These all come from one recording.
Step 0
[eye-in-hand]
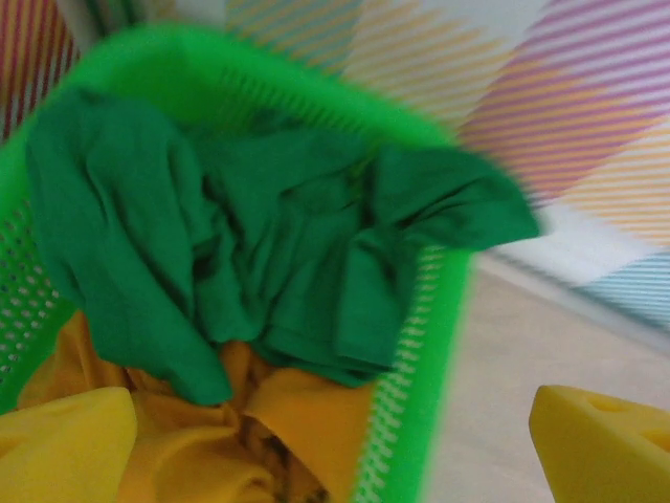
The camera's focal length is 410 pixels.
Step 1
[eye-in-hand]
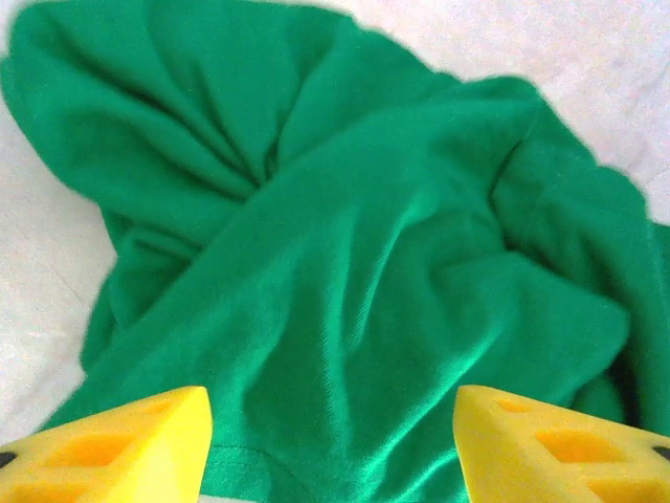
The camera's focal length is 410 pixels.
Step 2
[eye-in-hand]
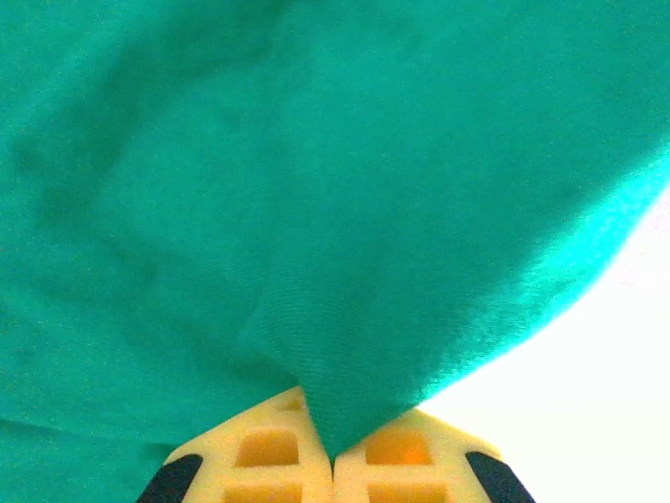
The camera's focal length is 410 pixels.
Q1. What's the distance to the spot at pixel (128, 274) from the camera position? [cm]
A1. roughly 14.7 centimetres

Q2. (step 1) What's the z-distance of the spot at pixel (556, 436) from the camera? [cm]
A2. roughly 7.0 centimetres

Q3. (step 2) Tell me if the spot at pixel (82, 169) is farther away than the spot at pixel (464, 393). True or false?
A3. false

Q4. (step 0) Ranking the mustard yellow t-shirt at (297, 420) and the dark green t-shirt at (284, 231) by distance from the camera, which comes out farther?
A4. the dark green t-shirt

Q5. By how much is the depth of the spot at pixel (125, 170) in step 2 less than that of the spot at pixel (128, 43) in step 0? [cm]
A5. 10.6 centimetres

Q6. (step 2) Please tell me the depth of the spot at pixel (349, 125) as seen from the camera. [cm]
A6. roughly 13.7 centimetres

